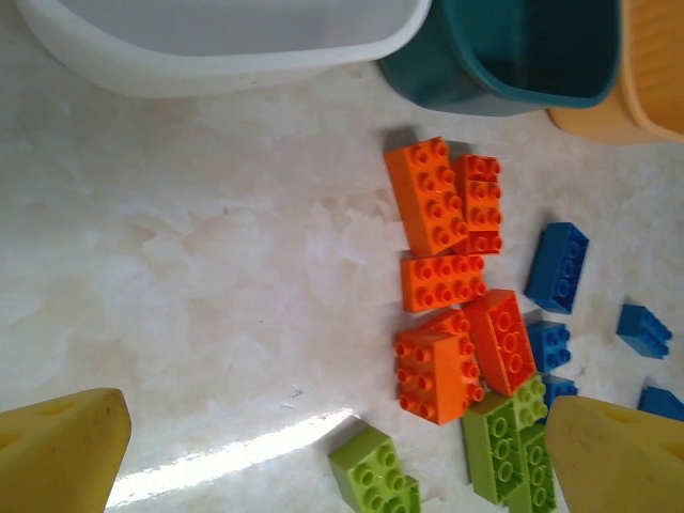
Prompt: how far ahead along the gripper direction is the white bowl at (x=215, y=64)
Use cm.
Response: 7.4 cm

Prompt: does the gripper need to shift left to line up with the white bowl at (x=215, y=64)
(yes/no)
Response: yes

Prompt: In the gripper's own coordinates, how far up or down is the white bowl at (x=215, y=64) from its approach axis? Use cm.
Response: up 7.0 cm

